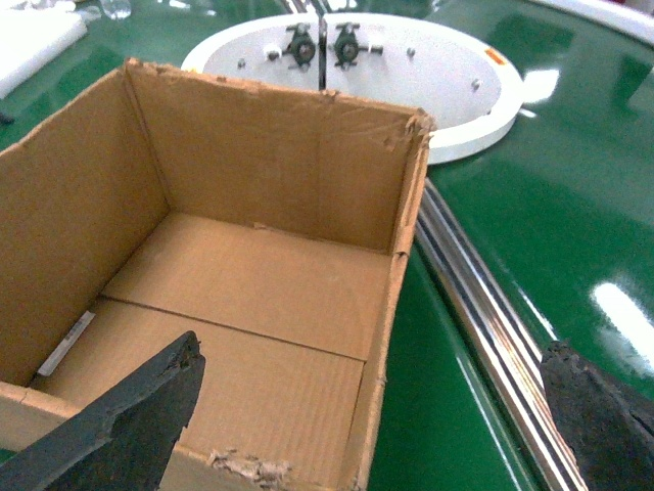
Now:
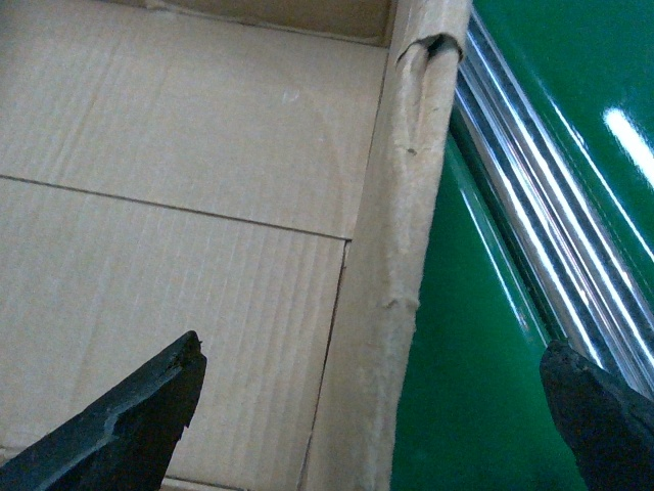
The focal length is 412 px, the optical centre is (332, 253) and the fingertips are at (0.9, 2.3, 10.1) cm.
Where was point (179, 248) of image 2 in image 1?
[260, 359]
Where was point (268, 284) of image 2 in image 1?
[314, 385]
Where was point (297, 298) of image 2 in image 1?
[332, 395]
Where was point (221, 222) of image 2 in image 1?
[287, 345]
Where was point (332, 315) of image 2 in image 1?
[354, 407]
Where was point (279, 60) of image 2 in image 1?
[327, 259]
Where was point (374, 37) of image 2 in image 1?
[383, 250]
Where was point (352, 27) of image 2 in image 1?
[370, 244]
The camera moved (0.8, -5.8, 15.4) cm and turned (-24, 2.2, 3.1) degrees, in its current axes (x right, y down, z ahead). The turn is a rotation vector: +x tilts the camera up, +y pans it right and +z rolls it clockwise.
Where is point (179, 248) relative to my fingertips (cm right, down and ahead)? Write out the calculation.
Match in image 1: (260, 359)
Lens distortion: small
With the camera's turn undone = (260, 359) rotated by (24, -2.2, -3.1) degrees = (246, 188)
Parallax in x = 246 - 179 = 67 px
Pixels from centre = 246 - 332 = -86 px
Depth = (focal length · move right - pixels from centre · move ahead) / parallax = (412 · 0.8 - (-86) · 15.4) / 67 = (329.6 - (-1324.4)) / 67 = 1654 / 67 = 24.7 cm
Right of the camera = (x - centre x) · depth / focal length = (179 - 332) · 24.7 / 412 = -9.2 cm
Down from the camera = (y - centre y) · depth / focal length = (248 - 253) · 24.7 / 412 = -0.3 cm
Offset = (right, down, depth) - fingertips = (-9.2, -0.3, 24.7) - (0.9, 2.3, 10.1) = (-10.1, -2.6, 14.6) cm
If I closed now, would that point be between the fingertips? no
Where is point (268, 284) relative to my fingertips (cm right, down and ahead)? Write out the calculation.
Match in image 1: (314, 385)
Lens distortion: small
With the camera's turn undone = (314, 385) rotated by (24, -2.2, -3.1) degrees = (301, 209)
Parallax in y = 209 - 284 = -75 px
Pixels from centre = 209 - 253 = -44 px
Depth = (focal length · move down - pixels from centre · move ahead) / parallax = (412 · (-5.8) - (-44) · 15.4) / (-75) = (-2389.6 - (-677.6)) / (-75) = -1712 / (-75) = 22.8 cm
Right of the camera = (x - centre x) · depth / focal length = (268 - 332) · 22.8 / 412 = -3.5 cm
Down from the camera = (y - centre y) · depth / focal length = (284 - 253) · 22.8 / 412 = 1.7 cm
Offset = (right, down, depth) - fingertips = (-3.5, 1.7, 22.8) - (0.9, 2.3, 10.1) = (-4.4, -0.6, 12.7) cm
If I closed now, would that point be between the fingertips? no
